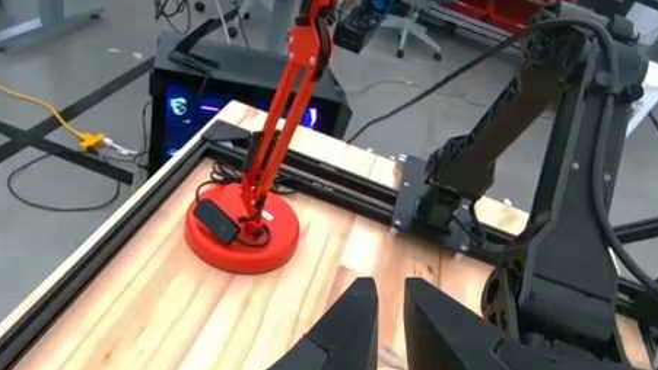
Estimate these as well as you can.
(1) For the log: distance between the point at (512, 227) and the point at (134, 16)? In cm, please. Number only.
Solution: 313.6
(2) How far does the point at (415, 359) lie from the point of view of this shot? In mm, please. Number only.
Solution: 92
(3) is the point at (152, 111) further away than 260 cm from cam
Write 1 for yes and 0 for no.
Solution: 0
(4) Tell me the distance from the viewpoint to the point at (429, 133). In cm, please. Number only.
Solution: 294.2
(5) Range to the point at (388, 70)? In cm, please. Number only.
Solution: 354.0
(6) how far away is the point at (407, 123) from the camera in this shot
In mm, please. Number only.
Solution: 2971
